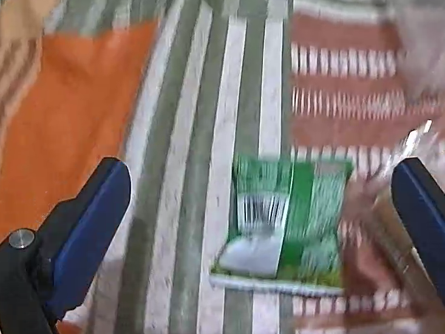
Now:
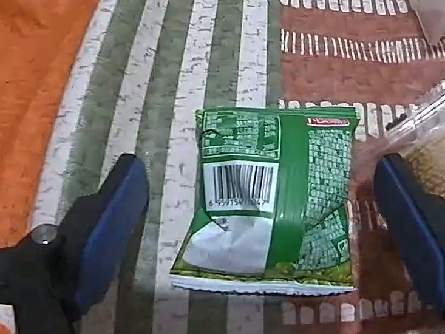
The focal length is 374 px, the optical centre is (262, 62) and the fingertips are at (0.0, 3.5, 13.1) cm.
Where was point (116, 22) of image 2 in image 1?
[164, 88]
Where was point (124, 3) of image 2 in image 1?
[168, 72]
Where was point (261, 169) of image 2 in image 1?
[277, 201]
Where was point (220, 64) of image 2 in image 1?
[245, 121]
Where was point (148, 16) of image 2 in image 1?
[188, 82]
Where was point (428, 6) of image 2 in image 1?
[413, 65]
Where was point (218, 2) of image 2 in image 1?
[242, 69]
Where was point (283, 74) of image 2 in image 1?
[293, 128]
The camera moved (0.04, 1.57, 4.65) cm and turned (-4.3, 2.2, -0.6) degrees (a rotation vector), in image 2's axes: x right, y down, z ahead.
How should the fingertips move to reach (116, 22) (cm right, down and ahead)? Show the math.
In image 1: (164, 88)
Lens distortion: too large to triangulate
Depth by eye: about 14.5 cm
Right of the camera: about -6.0 cm
Down from the camera: about -1.6 cm
Offset = (right, down, depth) - fingertips = (-6.0, -1.6, 14.5) - (0.0, 3.5, 13.1) = (-6.0, -5.1, 1.4) cm
If I closed now, would that point be between the fingertips? no
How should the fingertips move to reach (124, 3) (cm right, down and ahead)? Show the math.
In image 1: (168, 72)
Lens distortion: too large to triangulate
Depth by eye: about 15.1 cm
Right of the camera: about -5.9 cm
Down from the camera: about -2.5 cm
Offset = (right, down, depth) - fingertips = (-5.9, -2.5, 15.1) - (0.0, 3.5, 13.1) = (-5.9, -6.0, 2.0) cm
If I closed now, would that point be between the fingertips? no
